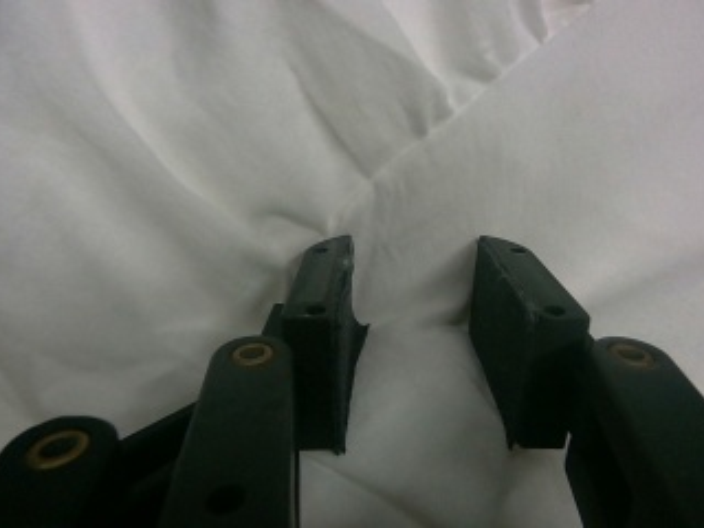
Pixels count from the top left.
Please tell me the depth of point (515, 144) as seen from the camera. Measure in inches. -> 5.7 in
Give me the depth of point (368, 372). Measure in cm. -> 11.2 cm
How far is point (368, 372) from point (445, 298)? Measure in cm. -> 2.9 cm
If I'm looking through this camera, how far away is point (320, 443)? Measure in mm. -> 86 mm
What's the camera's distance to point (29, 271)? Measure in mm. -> 105 mm
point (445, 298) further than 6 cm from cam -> yes
